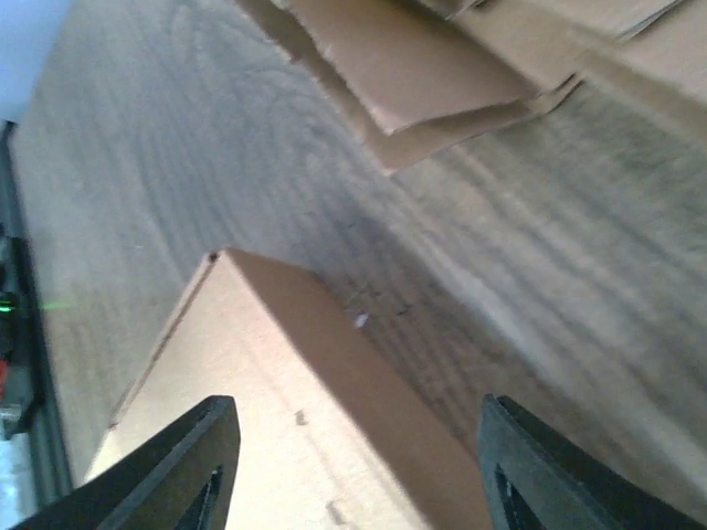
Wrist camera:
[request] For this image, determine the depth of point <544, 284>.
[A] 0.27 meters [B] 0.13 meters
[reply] [B]
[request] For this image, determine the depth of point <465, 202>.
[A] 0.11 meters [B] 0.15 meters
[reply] [B]
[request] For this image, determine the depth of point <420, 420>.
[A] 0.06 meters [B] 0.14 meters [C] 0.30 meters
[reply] [B]
